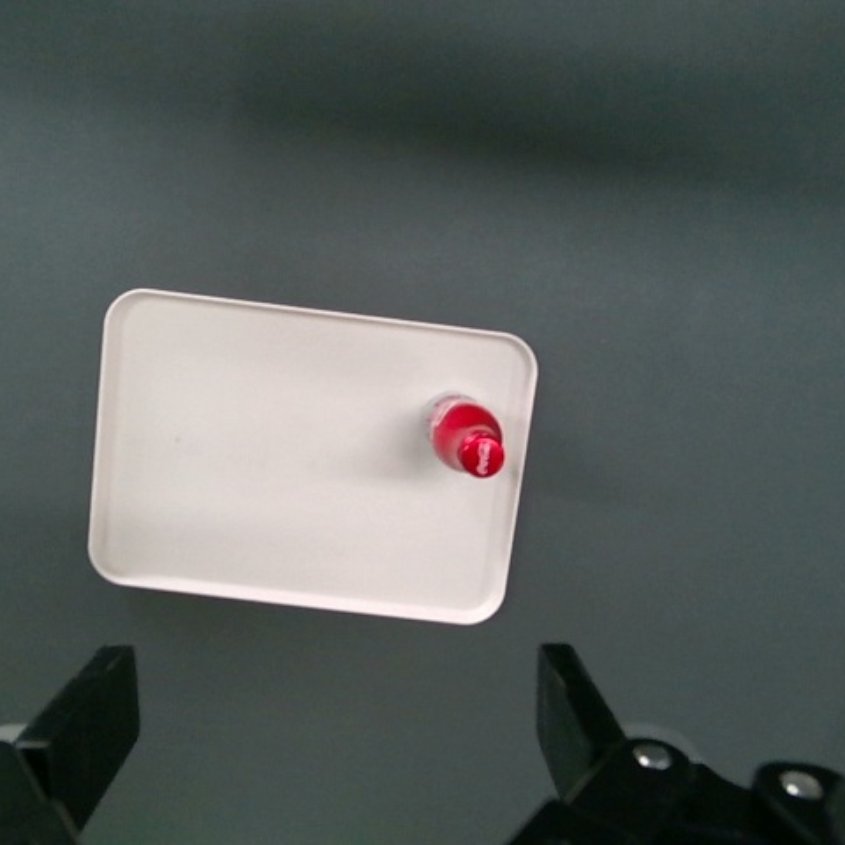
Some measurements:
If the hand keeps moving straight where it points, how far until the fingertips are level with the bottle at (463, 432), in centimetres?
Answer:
29.0 cm along the approach axis.
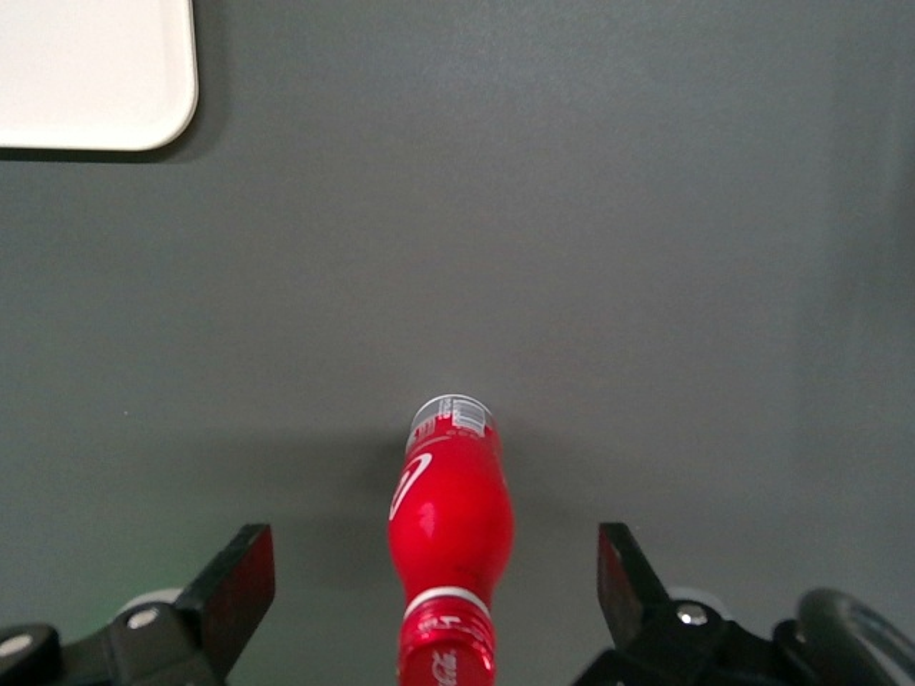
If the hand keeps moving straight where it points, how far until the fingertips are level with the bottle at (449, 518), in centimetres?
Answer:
3.5 cm along the approach axis.
